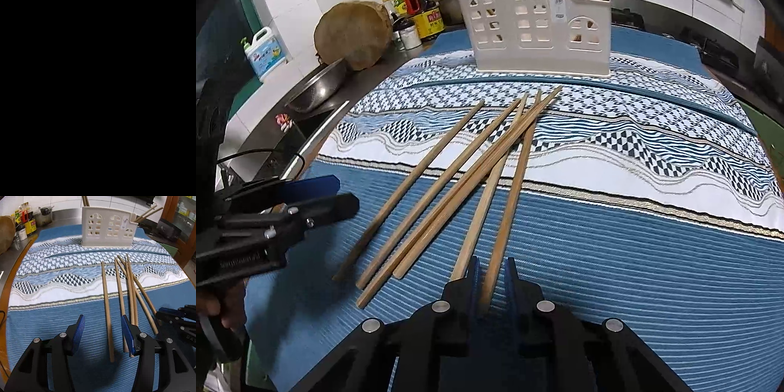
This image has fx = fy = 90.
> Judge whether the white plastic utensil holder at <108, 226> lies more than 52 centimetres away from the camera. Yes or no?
No.
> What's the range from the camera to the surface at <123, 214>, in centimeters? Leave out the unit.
20
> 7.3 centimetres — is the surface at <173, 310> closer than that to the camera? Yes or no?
No.
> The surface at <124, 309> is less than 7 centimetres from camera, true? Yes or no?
No.
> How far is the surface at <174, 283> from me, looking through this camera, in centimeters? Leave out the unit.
24
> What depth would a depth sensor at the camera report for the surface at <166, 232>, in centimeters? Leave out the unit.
68
